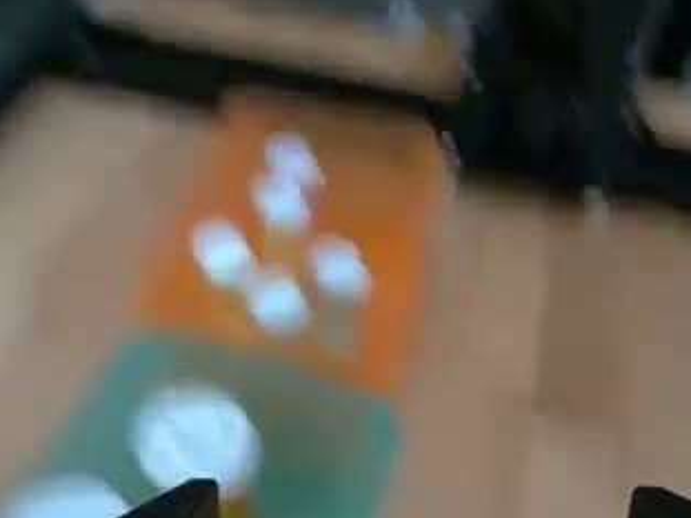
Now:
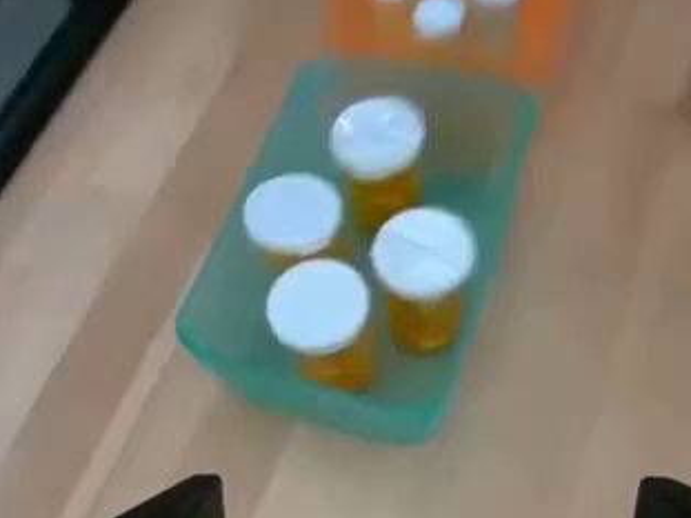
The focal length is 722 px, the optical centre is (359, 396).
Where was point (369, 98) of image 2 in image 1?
[192, 399]
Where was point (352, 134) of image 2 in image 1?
[170, 450]
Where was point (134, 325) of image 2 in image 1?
out of view
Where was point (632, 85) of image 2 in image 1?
[479, 367]
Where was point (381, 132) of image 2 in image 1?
[208, 448]
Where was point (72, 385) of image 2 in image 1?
out of view
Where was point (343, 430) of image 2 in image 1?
out of view
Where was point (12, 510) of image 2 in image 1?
out of view
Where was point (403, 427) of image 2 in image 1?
out of view
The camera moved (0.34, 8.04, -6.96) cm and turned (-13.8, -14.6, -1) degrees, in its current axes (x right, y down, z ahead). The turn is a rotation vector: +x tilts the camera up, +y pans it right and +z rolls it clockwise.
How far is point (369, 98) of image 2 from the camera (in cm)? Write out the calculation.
In image 1: (192, 399)
Lens distortion: small
With the camera's turn undone = (192, 399) rotated by (13.8, 14.6, 1) degrees = (379, 222)
Disparity in y = 222 - 98 = 124 px
Pixels from centre = 222 - 396 = -174 px
Depth = (focal length × move down - pixels from centre × move ahead) / disparity = (722 × 8.04 - (-174) × (-6.96)) / 124 = (5804.88 - 1211.04) / 124 = 4593.84 / 124 = 37.0 cm
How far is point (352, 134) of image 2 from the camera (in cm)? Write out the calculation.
In image 1: (170, 450)
Lens distortion: small
With the camera's turn undone = (170, 450) rotated by (13.8, 14.6, 1) degrees = (359, 273)
Disparity in y = 273 - 134 = 139 px
Pixels from centre = 273 - 396 = -123 px
Depth = (focal length × move down - pixels from centre × move ahead) / disparity = (722 × 8.04 - (-123) × (-6.96)) / 139 = (5804.88 - 856.08) / 139 = 4948.8 / 139 = 35.6 cm
